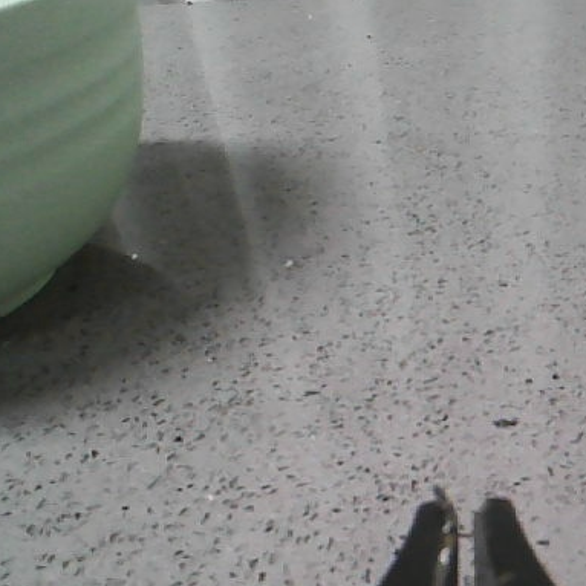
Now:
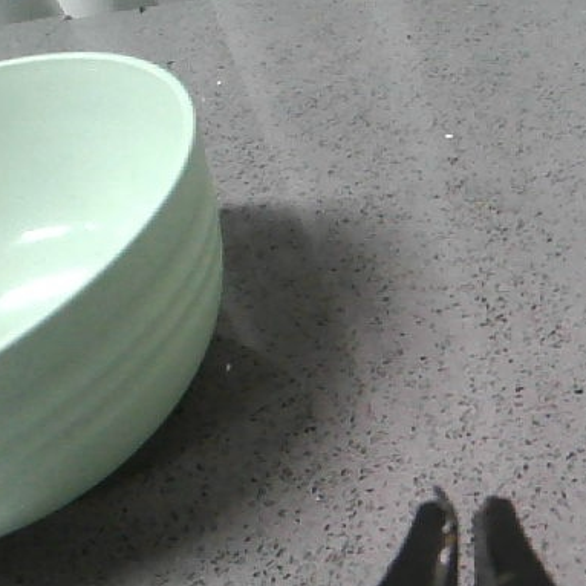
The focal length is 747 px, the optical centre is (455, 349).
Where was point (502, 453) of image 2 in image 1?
[416, 329]
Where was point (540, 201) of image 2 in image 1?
[481, 148]
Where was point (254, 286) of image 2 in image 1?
[177, 198]
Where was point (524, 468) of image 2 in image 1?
[437, 341]
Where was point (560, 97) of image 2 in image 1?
[509, 81]
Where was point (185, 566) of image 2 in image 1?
[47, 412]
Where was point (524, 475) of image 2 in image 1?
[437, 346]
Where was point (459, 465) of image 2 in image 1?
[369, 337]
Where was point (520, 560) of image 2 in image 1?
on the gripper
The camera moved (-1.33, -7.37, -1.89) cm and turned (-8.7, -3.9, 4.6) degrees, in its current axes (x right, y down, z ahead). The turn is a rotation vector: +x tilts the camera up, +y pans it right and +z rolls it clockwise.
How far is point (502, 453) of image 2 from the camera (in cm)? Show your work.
Match in image 1: (416, 329)
Lens distortion: small
Without the rotation = (416, 329) rotated by (8.7, 3.9, -4.6) degrees = (461, 216)
Disparity in y = 216 - 453 = -237 px
Pixels from centre = 216 - 349 = -133 px
Depth = (focal length * move down - pixels from centre * move ahead) / disparity = (747 * (-7.37) - (-133) * (-1.89)) / (-237) = (-5505.39 - 251.37) / (-237) = -5756.76 / (-237) = 24.3 cm
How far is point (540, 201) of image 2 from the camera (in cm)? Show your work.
Match in image 1: (481, 148)
Lens distortion: small
Without the rotation = (481, 148) rotated by (8.7, 3.9, -4.6) degrees = (513, 15)
Disparity in y = 15 - 201 = -186 px
Pixels from centre = 15 - 349 = -334 px
Depth = (focal length * move down - pixels from centre * move ahead) / disparity = (747 * (-7.37) - (-334) * (-1.89)) / (-186) = (-5505.39 - 631.26) / (-186) = -6136.65 / (-186) = 33.0 cm
